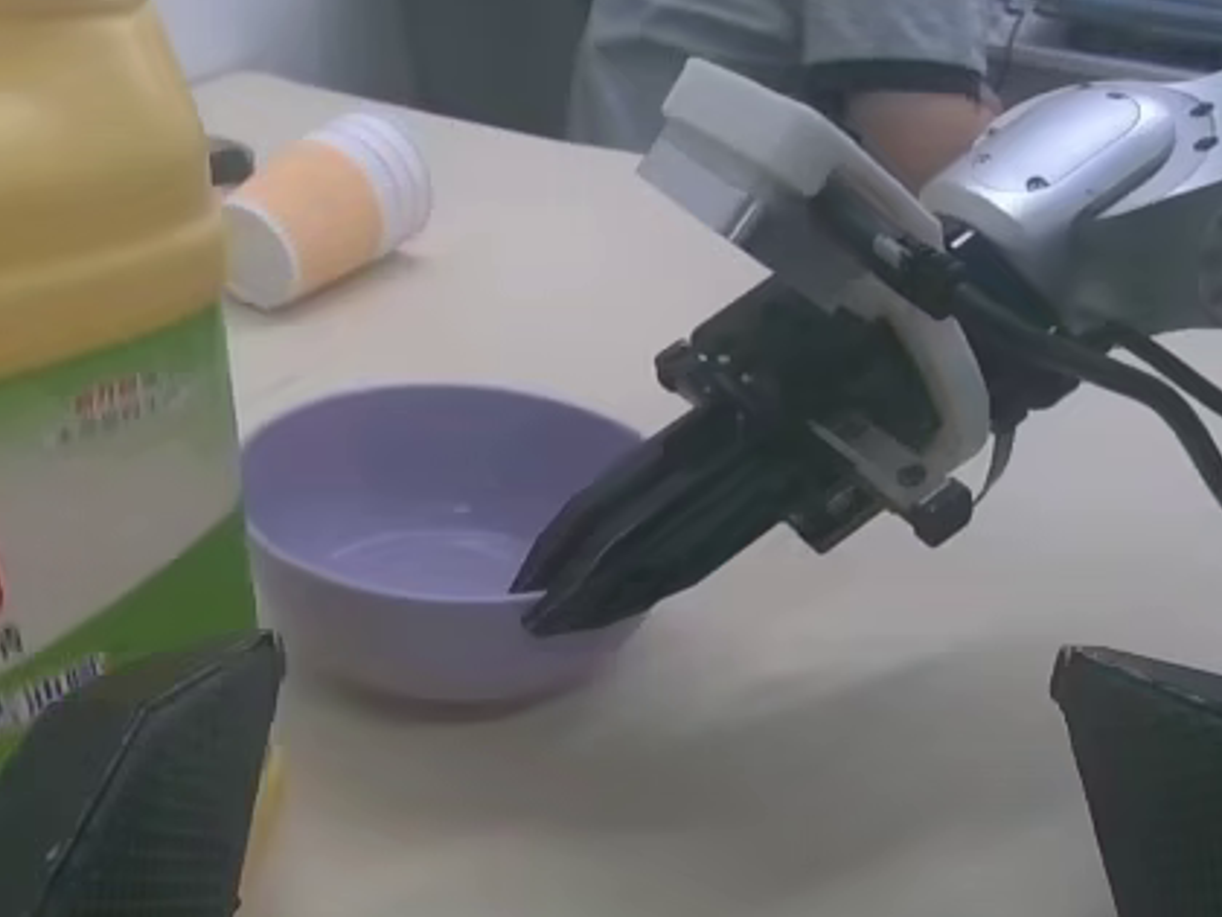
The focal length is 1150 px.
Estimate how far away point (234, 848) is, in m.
0.09
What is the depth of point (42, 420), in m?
0.16
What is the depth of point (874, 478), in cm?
28.7
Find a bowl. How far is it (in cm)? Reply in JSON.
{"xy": [397, 502], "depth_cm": 37.8}
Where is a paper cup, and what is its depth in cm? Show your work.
Pixel: (344, 196)
Endpoints: (284, 149), (351, 268)
Size in pixels = √((351 − 284)² + (268 − 149)²) = 137 px
Actual size ≈ 6.5 cm
Depth = focal length × actual size / size in pixels = 1150 × 6.5 / 137 = 54.6 cm
